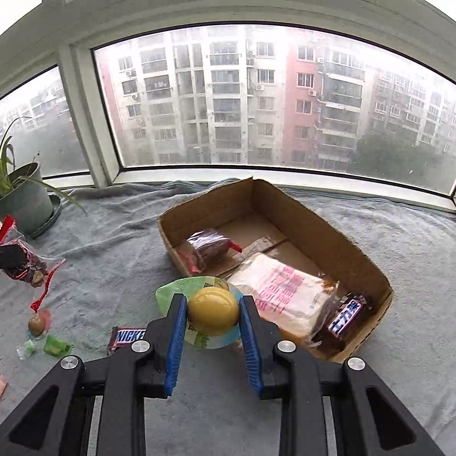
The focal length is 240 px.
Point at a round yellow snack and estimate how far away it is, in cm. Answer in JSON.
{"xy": [211, 308], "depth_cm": 10.6}
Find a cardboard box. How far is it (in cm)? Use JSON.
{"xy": [250, 211], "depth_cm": 37.1}
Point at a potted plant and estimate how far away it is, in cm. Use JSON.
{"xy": [13, 190], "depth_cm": 30.7}
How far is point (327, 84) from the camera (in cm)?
29.5
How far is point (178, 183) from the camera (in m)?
0.430
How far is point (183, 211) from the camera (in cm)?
31.0
